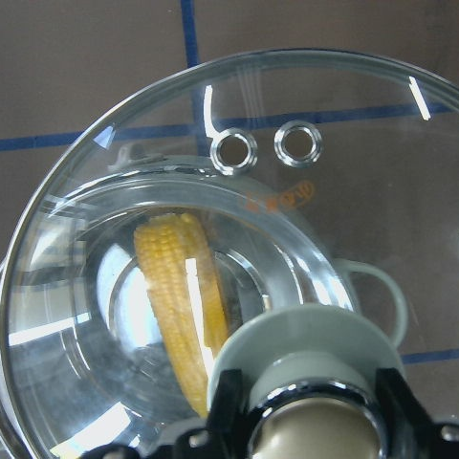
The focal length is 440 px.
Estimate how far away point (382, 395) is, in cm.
14.7
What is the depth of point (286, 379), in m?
0.14
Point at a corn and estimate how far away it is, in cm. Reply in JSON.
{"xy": [172, 251], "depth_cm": 24.2}
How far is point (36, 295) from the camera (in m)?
0.18
